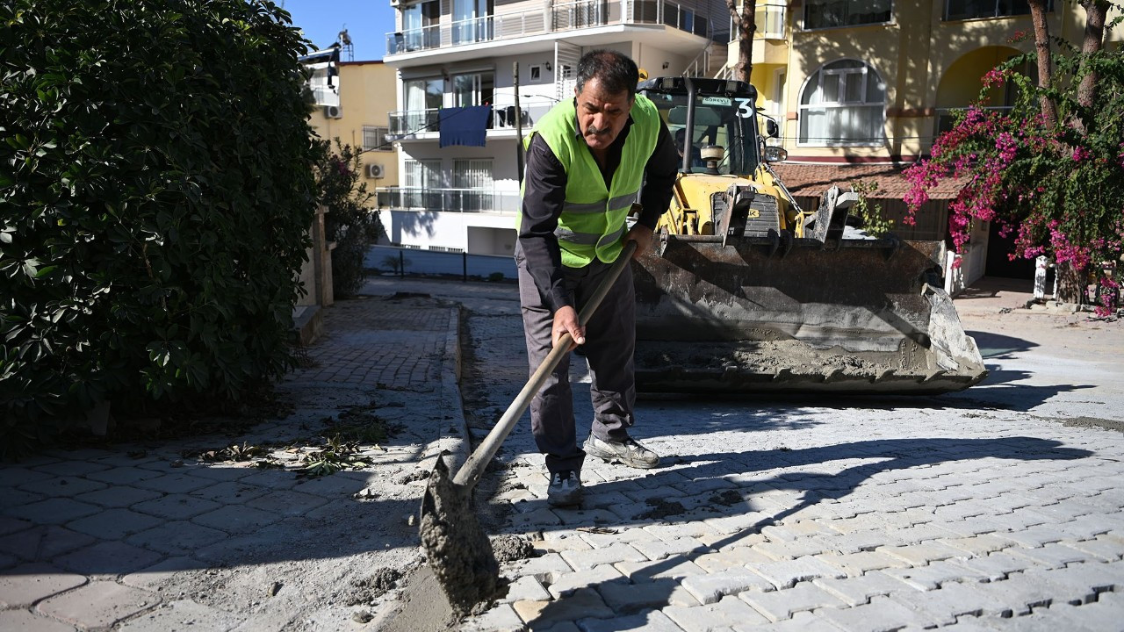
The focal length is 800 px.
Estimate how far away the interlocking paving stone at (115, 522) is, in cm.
328.5
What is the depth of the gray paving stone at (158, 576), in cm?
290.0
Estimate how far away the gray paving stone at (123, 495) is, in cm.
356.2
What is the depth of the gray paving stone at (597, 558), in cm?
306.6
